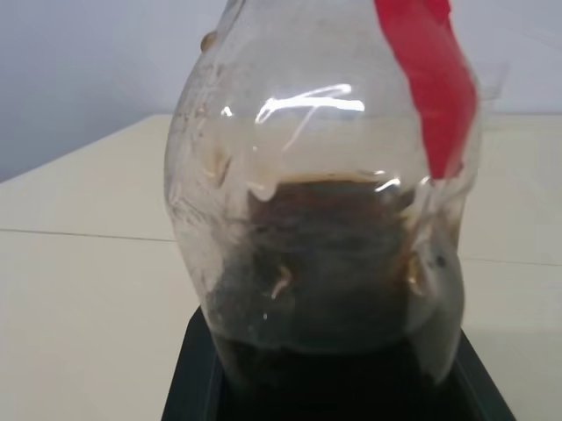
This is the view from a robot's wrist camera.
The photo places the spot at pixel <466, 364> at a depth of 0.068 m.
The spot at pixel <518, 243> sits 0.225 m from the camera.
The distance between the lens and the spot at pixel <176, 375> is 0.063 m.
